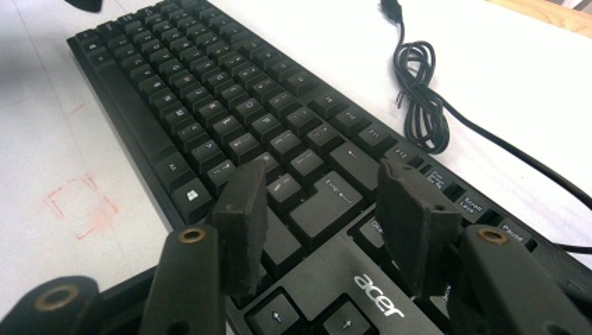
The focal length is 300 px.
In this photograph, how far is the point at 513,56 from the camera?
253 millimetres

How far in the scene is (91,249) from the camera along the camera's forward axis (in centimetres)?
15.8

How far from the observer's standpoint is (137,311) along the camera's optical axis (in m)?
0.062

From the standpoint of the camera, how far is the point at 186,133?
179 mm

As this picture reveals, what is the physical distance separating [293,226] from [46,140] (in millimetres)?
191

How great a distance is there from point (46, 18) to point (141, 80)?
0.209 m

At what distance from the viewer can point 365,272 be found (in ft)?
0.422

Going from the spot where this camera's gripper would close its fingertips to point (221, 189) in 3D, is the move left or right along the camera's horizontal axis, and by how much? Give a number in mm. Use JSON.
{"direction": "left", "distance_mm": 47}

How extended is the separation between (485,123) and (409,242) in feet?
0.554

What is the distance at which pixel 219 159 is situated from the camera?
0.552 ft

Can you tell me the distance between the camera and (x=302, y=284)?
0.418 feet

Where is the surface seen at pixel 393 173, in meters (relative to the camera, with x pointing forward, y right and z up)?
(0.090, 0.029, -0.002)

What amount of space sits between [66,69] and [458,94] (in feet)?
1.063

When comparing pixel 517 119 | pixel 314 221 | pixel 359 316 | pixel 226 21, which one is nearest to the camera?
pixel 359 316

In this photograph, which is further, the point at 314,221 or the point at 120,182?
the point at 120,182

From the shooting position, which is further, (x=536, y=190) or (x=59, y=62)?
(x=59, y=62)

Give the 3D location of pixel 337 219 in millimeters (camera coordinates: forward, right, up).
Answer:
(141, 19, -24)

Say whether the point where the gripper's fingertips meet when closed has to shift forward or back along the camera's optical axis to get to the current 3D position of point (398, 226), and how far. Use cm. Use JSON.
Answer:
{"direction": "back", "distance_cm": 2.7}

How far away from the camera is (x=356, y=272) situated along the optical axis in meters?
0.129

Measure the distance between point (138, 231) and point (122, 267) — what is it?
0.79 inches

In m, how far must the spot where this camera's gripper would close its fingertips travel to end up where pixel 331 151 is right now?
0.060

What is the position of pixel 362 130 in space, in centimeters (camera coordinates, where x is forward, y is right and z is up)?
(17.6, 3.9, 2.1)

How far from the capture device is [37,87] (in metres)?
0.247

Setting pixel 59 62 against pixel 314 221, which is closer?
pixel 314 221

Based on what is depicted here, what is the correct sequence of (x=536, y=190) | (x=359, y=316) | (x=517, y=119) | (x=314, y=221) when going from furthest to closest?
(x=517, y=119), (x=536, y=190), (x=314, y=221), (x=359, y=316)

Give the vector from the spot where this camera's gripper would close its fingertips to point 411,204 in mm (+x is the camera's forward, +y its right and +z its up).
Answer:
(-35, 21, -3)

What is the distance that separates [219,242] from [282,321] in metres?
0.064
